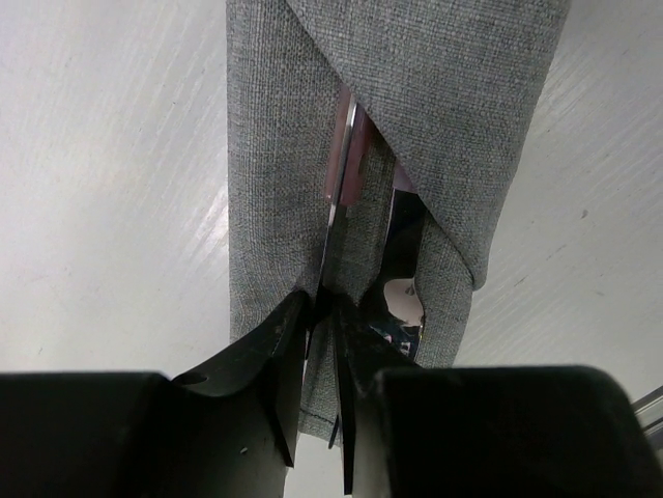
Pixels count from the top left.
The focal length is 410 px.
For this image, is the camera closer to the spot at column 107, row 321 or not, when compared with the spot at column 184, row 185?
no
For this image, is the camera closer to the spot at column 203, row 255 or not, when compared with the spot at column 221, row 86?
no
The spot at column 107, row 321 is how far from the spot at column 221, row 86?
approximately 115 mm
